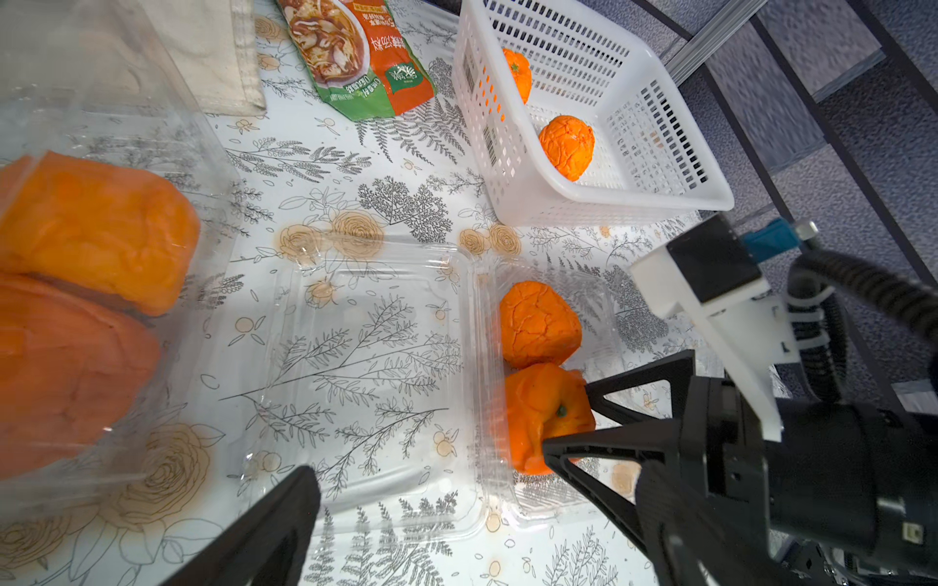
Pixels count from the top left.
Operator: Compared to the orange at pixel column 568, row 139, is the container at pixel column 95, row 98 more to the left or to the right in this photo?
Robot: Left.
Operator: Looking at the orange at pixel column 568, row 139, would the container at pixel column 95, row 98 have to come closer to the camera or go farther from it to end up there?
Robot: Farther.
